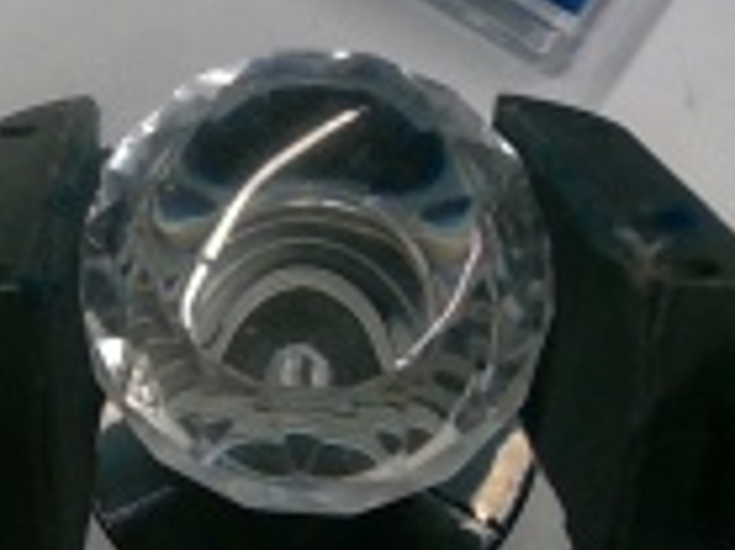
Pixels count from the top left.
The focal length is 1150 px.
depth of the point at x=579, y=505 9.5cm
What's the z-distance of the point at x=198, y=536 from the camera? 11.9cm
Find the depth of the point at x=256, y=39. 16.2cm
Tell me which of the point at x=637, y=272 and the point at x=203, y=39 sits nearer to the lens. the point at x=637, y=272
